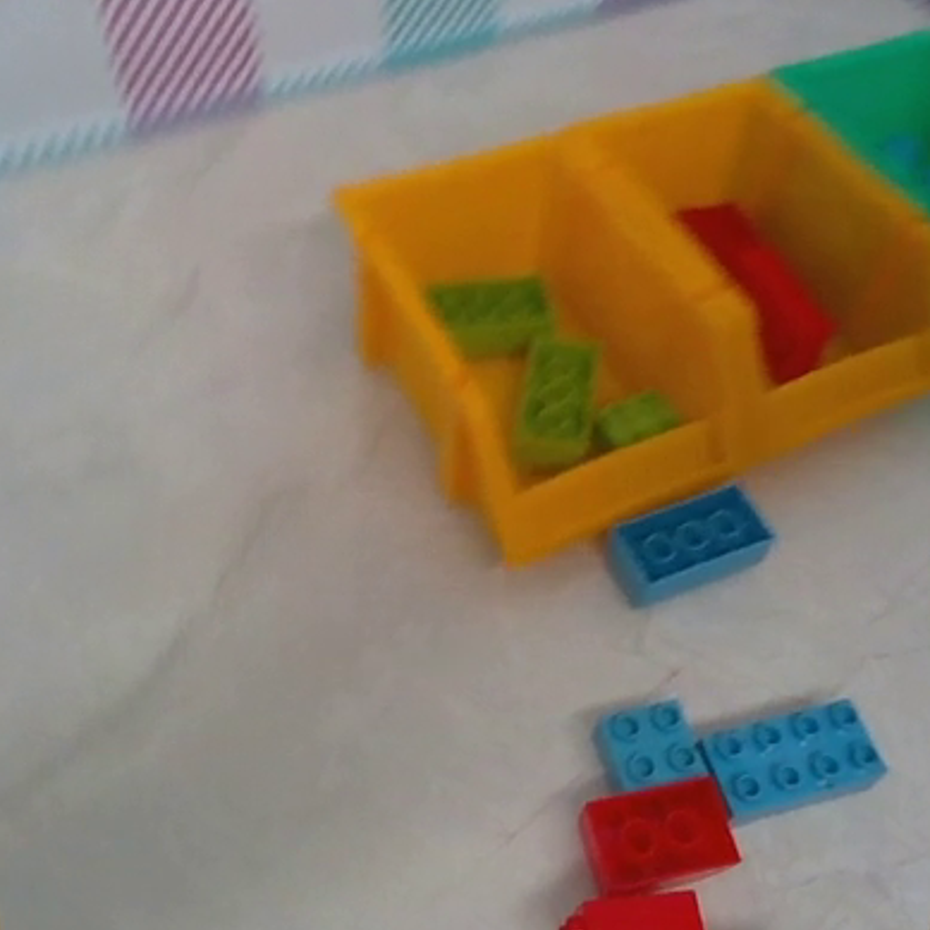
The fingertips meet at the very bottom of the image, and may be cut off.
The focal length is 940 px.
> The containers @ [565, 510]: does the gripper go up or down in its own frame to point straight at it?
down
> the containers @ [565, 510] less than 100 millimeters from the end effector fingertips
no
